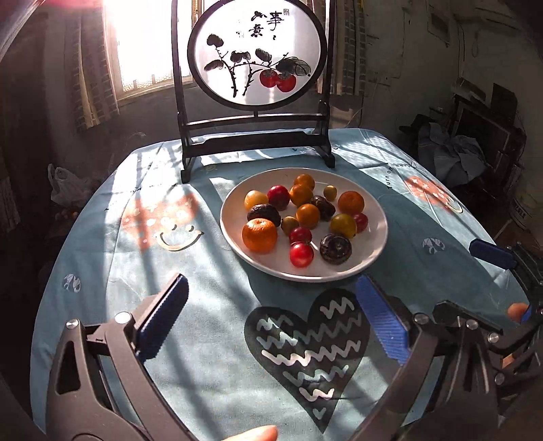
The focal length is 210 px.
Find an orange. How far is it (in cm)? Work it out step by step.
Location: (259, 234)
Edge pixels: (242, 235), (277, 235)
Span in pixels = 277 − 242 = 35 px
Actual span ≈ 4.5 cm
Distance = focal length × actual span / span in pixels = 210 × 4.5 / 35 = 27.0 cm
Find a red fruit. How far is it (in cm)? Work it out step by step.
Location: (278, 195)
Edge pixels: (269, 189), (288, 203)
Span in pixels = √((288 − 269)² + (203 − 189)²) = 24 px
Actual span ≈ 3.8 cm
Distance = focal length × actual span / span in pixels = 210 × 3.8 / 24 = 33.2 cm
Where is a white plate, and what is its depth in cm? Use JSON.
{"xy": [368, 244], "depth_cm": 28.3}
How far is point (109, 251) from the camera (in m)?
0.266
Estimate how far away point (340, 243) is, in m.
0.263
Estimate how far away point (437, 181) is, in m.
0.446
